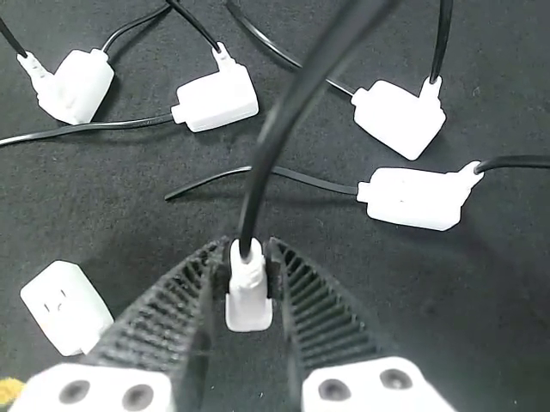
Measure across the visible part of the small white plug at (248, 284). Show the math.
Physical span: about 1.2 cm
Opposite edges: (229, 284), (266, 284)
Span in the image = 266 - 229 = 37 px
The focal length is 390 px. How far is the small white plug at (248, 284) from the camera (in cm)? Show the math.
Depth = focal length * physical span / span in the image = 390 * 1.2 / 37 = 12.6 cm
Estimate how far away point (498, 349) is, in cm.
20.9
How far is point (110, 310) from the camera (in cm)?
23.4
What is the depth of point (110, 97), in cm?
28.1
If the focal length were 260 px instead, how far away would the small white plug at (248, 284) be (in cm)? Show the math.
Depth = focal length * physical span / span in the image = 260 * 1.2 / 37 = 8.4 cm
